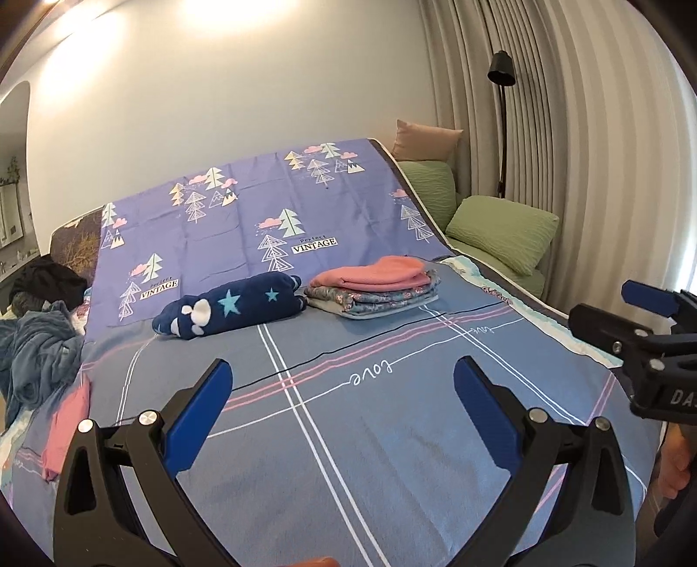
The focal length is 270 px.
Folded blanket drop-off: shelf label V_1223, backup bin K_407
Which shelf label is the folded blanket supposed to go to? The folded blanket should go to shelf label V_1223.
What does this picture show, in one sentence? It shows a bedroom with a blue-sheeted bed holding folded and rolled fabrics, seen past black gripper jaws with blue pads.
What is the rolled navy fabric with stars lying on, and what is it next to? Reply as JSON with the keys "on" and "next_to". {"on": "bed", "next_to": "stack of folded fabrics"}
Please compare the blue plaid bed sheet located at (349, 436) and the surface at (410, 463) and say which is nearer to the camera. The surface at (410, 463)
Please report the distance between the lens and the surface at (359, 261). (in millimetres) Approximately 931mm
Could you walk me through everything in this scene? A bed with a blue sheet, marked with white and pink lines, fills most of the view, and a purple cloth with trees and clouds covers its headboard. A rolled navy item with stars and a stack of folded fabrics sit near the headboard, with more crumpled fabrics on the left and green cushions by the curtains on the right. Black gripper jaws with blue pads reach in from the bottom, and part of a similar black and blue device shows at the right edge.
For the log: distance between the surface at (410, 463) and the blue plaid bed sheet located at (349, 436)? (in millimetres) Approximately 77mm
